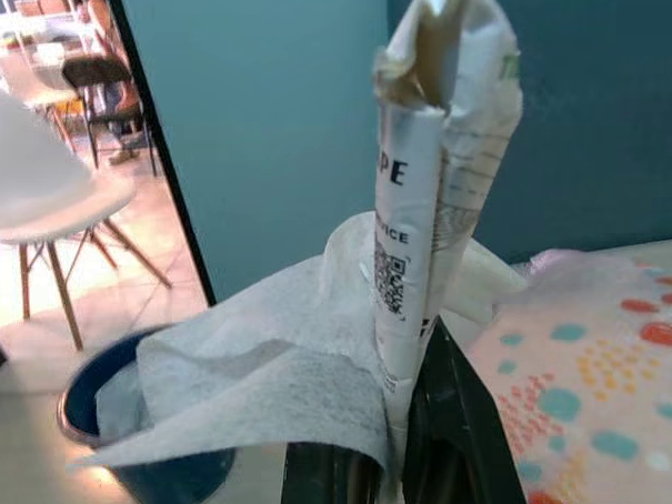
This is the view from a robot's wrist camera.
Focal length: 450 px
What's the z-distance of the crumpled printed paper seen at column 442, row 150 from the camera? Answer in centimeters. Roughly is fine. 5
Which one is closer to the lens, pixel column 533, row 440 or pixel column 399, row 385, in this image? pixel column 399, row 385
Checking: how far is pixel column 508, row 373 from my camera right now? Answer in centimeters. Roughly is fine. 36
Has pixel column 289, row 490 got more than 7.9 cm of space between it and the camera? no
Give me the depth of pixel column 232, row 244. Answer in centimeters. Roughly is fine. 90
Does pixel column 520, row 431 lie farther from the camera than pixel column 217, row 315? yes
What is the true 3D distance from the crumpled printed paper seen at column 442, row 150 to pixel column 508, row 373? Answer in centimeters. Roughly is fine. 35
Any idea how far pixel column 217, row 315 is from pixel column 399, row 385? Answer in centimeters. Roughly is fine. 8
